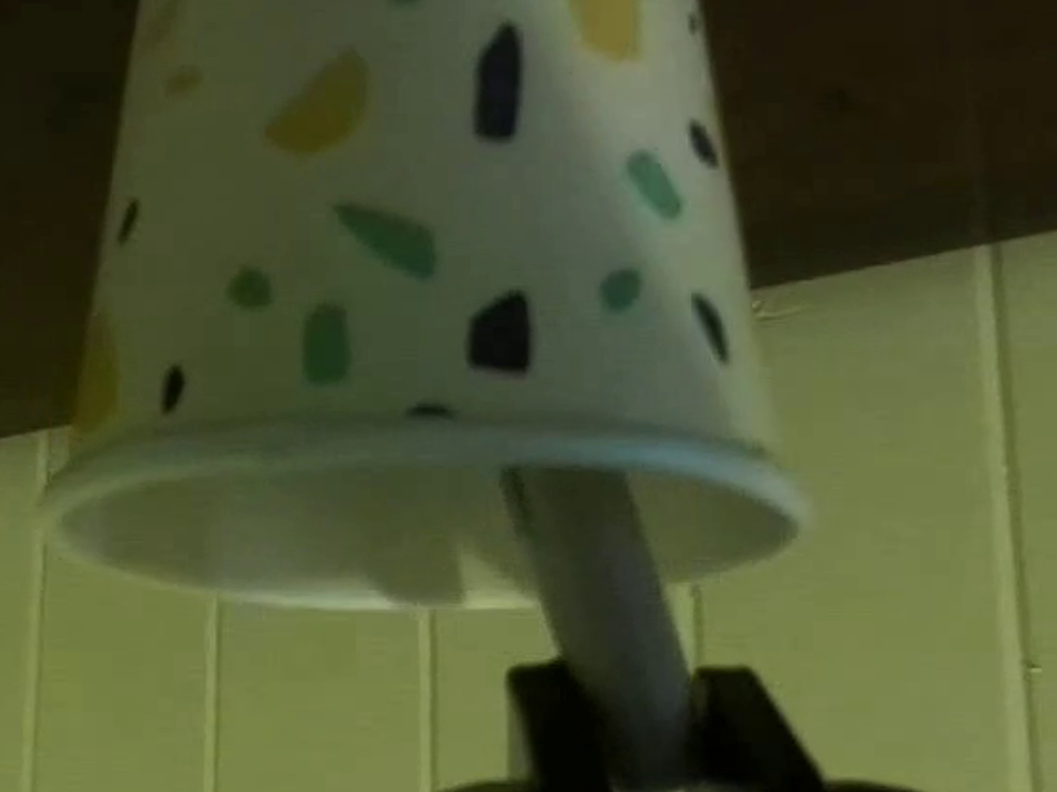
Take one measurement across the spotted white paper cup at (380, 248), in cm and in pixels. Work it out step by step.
Real span ≈ 7.1 cm
Edge pixels: (101, 248), (739, 248)
Apparent span = 739 - 101 = 638 px
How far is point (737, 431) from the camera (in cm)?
14.4
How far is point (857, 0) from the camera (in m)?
0.249
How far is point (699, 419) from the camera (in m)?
0.140
